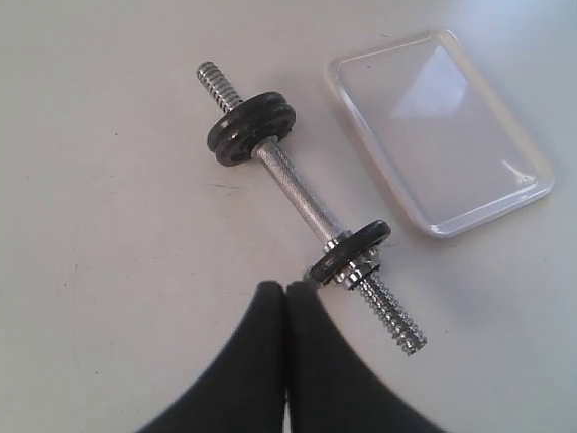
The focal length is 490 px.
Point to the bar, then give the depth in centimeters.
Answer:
(295, 189), 48.1 centimeters

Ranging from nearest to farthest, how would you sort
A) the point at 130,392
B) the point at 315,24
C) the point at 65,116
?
the point at 130,392 → the point at 65,116 → the point at 315,24

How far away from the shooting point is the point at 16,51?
552 millimetres

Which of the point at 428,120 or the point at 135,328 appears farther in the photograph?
the point at 428,120

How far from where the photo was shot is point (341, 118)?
0.583 meters

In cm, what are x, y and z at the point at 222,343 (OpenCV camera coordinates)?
(-6.0, 11.4, 45.6)

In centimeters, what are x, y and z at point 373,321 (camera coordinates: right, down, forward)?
(8.1, 9.9, 48.4)

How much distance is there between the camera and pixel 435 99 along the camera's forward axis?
24.49 inches

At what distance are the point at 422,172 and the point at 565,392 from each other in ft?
0.824

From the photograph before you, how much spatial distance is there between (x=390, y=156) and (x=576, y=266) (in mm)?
226

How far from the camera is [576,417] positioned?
0.471m

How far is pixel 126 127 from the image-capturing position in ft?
1.757

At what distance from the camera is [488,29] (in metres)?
0.703

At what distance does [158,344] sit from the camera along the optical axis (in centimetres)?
44.9

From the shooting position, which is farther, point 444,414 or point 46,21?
point 46,21

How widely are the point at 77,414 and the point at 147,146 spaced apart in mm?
262

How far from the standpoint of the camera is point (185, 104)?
1.836 feet

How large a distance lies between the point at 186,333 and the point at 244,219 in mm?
124
